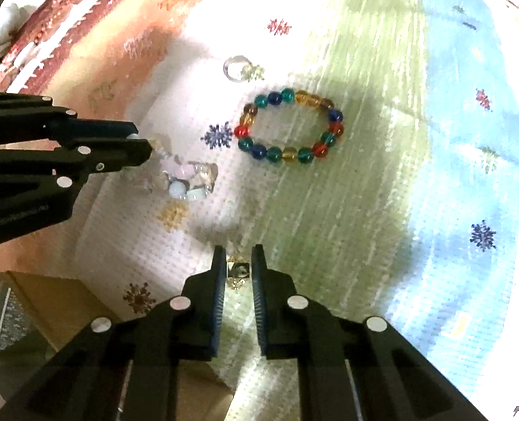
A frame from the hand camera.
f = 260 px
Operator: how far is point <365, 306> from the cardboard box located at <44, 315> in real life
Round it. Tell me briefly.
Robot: It comes to 7 inches.
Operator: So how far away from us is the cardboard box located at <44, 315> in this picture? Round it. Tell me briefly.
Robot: That's 3 inches.
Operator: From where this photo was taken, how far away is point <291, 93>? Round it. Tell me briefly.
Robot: The depth is 6 inches.
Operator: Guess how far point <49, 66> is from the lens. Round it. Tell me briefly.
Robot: Somewhere near 9 inches.
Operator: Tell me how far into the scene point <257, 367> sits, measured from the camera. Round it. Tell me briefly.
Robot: It's roughly 5 inches from the lens.
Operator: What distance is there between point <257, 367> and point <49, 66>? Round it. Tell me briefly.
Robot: The distance is about 17 inches.
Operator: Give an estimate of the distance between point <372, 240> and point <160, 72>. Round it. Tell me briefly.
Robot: Approximately 8 inches.
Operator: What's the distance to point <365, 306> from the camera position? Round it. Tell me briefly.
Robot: That's 5 inches.
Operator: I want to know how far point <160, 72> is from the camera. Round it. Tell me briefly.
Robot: That's 7 inches.
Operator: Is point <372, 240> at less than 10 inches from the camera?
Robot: yes
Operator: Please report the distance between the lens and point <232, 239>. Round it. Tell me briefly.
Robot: About 6 inches from the camera.
